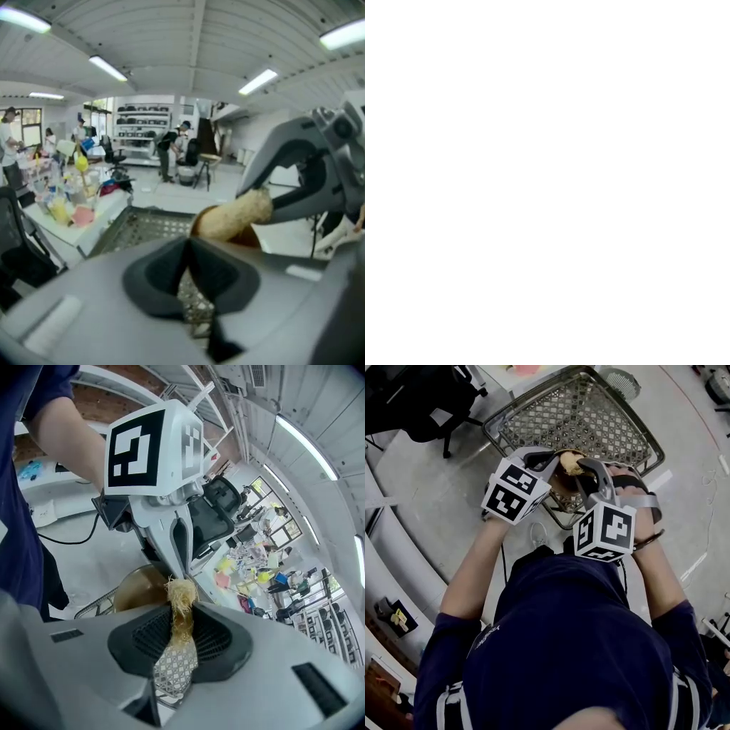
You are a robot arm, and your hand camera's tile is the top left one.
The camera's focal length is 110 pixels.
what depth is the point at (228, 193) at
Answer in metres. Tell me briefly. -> About 2.47 m.
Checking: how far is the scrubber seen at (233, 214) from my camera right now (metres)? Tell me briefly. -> 0.08 m.
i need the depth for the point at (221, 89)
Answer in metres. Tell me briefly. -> Approximately 2.70 m.
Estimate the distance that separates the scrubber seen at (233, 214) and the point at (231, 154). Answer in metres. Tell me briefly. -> Straight line: 5.82 m.
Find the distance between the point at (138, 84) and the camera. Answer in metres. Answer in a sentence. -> I'd say 2.79 m.
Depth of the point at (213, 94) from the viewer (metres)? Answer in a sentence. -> The depth is 3.06 m.
